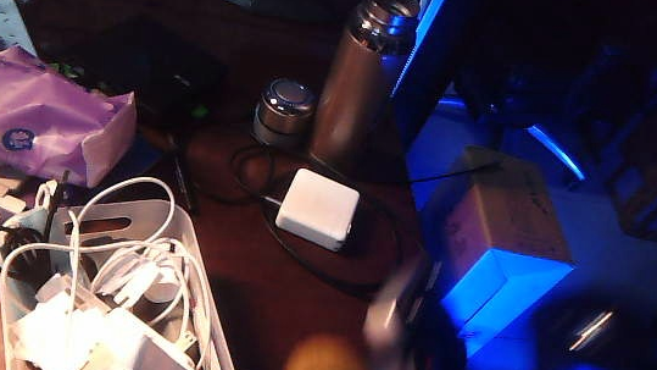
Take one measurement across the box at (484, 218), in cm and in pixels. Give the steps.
Real size ≈ 22.5 cm
Edges: (461, 157), (520, 314)
Size in pixels = √((520 − 461)² + (314 − 157)²) = 168 px
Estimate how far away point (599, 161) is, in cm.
229.2
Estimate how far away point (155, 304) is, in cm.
50.3
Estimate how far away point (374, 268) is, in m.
0.623
